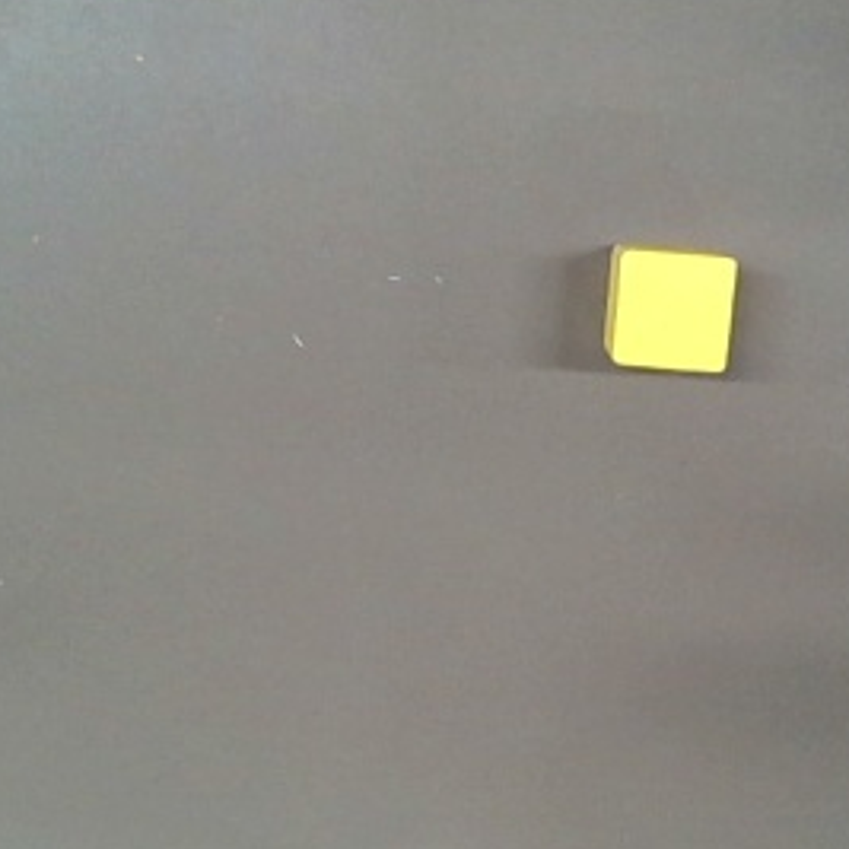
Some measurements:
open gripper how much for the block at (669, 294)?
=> roughly 54 mm
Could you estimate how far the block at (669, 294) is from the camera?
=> roughly 529 mm
